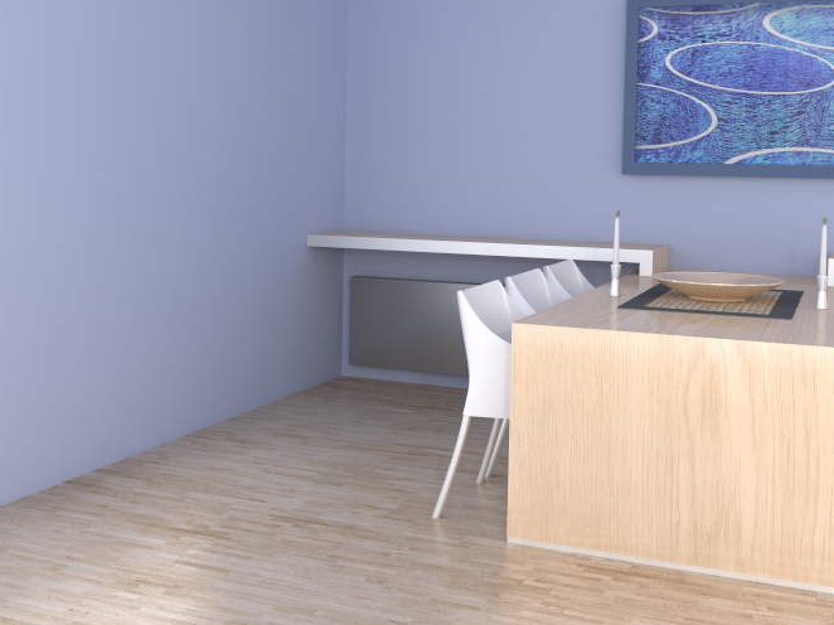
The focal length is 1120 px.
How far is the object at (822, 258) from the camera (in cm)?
411.5
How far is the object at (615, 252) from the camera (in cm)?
442.4
